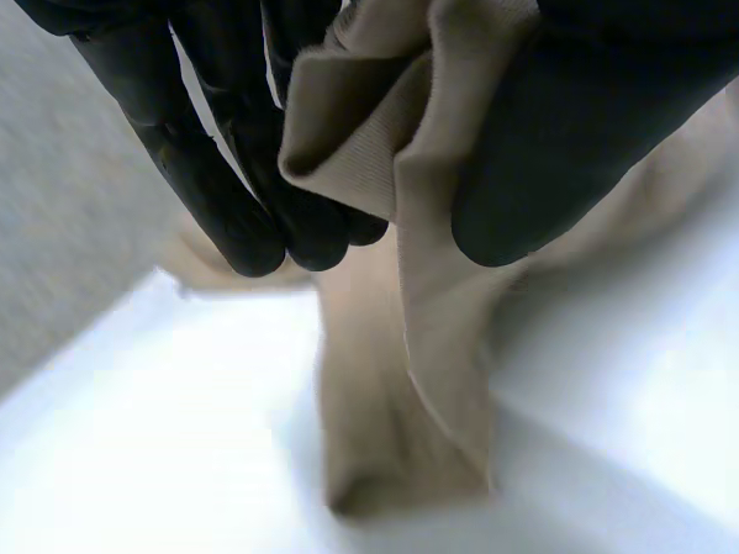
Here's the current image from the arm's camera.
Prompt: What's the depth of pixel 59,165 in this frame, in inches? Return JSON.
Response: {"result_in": 23.4}

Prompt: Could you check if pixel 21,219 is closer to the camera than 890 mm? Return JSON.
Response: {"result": true}

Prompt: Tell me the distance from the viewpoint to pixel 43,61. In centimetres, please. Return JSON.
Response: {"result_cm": 55.4}

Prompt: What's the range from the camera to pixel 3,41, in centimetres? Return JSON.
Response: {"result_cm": 52.6}

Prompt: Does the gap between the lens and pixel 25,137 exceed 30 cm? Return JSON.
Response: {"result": true}

